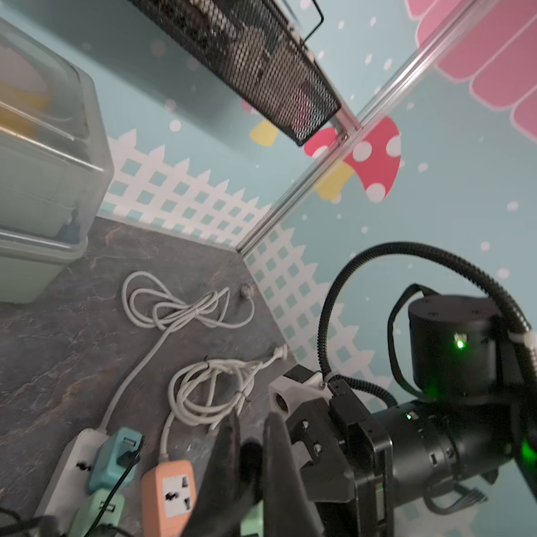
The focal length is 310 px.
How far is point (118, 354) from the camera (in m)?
0.421
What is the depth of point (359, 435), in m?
0.198
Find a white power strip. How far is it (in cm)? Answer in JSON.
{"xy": [66, 495], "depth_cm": 26.5}
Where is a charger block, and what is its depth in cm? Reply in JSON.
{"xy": [169, 482], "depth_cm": 33.1}
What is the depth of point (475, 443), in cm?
20.6
